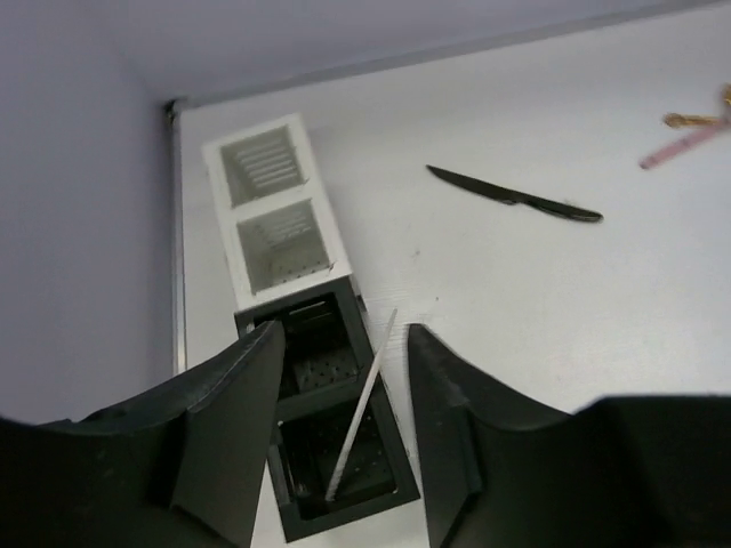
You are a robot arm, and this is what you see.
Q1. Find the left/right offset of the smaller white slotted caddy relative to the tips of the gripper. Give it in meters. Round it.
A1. 0.08 m to the left.

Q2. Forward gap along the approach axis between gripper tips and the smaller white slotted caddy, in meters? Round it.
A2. 0.26 m.

